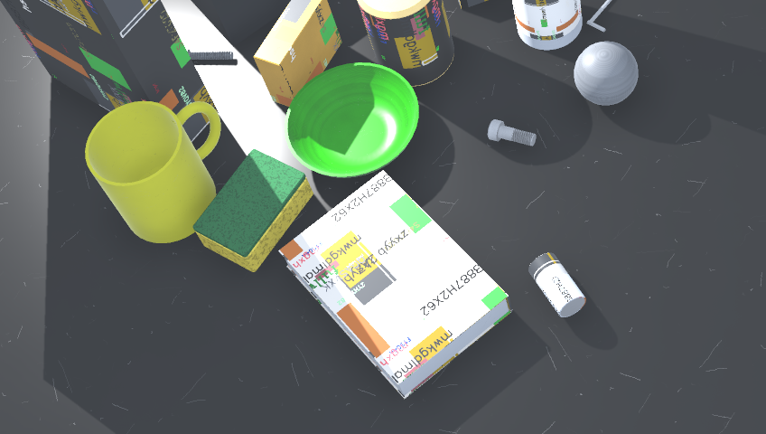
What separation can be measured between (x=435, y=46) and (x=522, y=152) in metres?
0.126

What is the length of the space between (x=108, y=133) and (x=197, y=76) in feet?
0.329

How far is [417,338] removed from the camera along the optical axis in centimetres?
114.1

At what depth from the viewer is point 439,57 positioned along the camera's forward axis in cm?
128.3

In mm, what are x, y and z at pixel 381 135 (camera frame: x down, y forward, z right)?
(-75, 1283, -1)

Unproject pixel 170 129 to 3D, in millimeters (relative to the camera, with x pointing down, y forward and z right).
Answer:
(-79, 1260, -193)

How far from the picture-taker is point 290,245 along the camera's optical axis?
1.211m

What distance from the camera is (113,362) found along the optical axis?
122.0cm

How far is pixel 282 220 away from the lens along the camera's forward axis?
4.063 feet

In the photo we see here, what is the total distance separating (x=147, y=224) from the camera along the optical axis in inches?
49.04

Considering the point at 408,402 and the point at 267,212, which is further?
the point at 267,212

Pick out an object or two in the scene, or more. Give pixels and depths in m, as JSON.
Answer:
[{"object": "book", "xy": [396, 283], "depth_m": 1.171}]

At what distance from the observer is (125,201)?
1.214m

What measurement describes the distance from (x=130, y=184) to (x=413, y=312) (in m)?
0.266

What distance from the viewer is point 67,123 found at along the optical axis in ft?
4.490

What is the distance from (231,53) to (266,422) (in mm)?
391

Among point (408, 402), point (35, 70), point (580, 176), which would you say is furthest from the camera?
point (35, 70)

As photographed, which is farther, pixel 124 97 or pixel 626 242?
pixel 124 97
